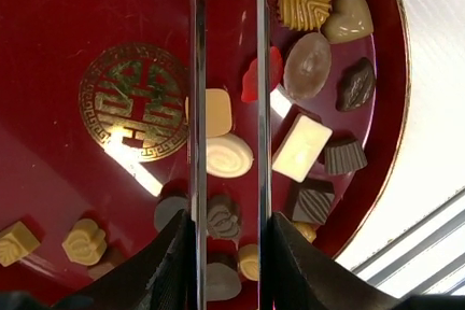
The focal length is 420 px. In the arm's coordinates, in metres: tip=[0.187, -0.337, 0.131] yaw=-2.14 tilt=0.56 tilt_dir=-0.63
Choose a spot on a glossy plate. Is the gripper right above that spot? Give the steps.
Glossy plate: pixel (30, 12)
Where the gripper would land: (224, 147)
Gap right in the image ≈ -0.105 m
Gap up in the image ≈ 0.074 m
Image right, in the arm's axes = (cos(yaw), sin(yaw)) = (cos(-2.14), sin(-2.14)) = (-0.539, -0.842)
Image up, in the arm's axes = (-sin(yaw), cos(yaw)) = (0.842, -0.539)
Move = gap right × image right + gap up × image up = -0.105 × (-0.539, -0.842) + 0.074 × (0.842, -0.539) = (0.119, 0.049) m
Goal = tip + move = (0.187, -0.337) + (0.119, 0.049) = (0.306, -0.288) m
Length of the move = √(0.119² + 0.049²) = 0.129 m
Lined up (within 0.02 m)? 0.129 ≥ 0.02, so no
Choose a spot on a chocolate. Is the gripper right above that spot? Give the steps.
Chocolate: pixel (356, 87)
Where the gripper would land: (224, 147)
Gap right in the image ≈ 0.076 m
Gap up in the image ≈ 0.034 m
Image right, in the arm's axes = (cos(yaw), sin(yaw)) = (cos(-2.14), sin(-2.14)) = (-0.539, -0.842)
Image up, in the arm's axes = (-sin(yaw), cos(yaw)) = (0.842, -0.539)
Move = gap right × image right + gap up × image up = 0.076 × (-0.539, -0.842) + 0.034 × (0.842, -0.539) = (-0.012, -0.082) m
Goal = tip + move = (0.187, -0.337) + (-0.012, -0.082) = (0.175, -0.419) m
Length of the move = √((-0.012)² + (-0.082)²) = 0.083 m
Lined up (within 0.02 m)? 0.083 ≥ 0.02, so no
